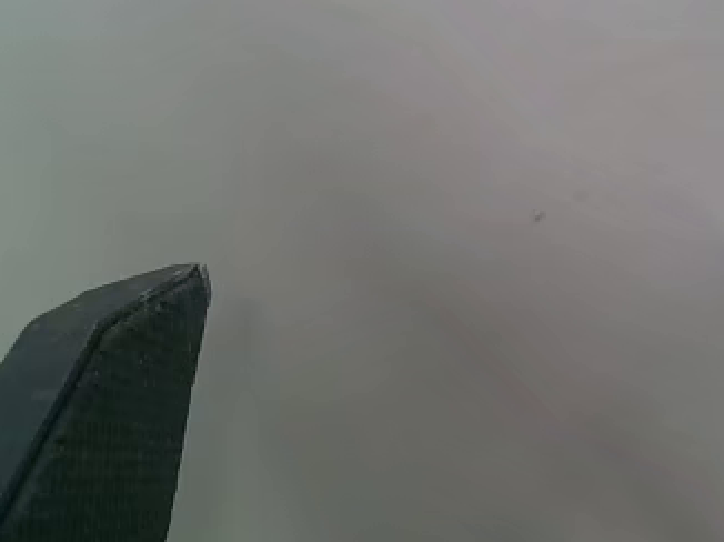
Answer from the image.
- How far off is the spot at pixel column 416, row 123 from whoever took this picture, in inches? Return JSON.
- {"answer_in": 4.9}
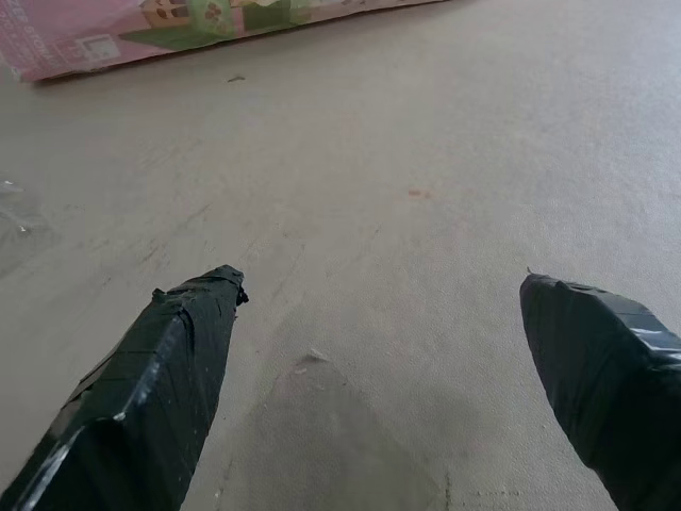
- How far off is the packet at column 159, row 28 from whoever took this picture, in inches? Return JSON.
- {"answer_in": 8.3}
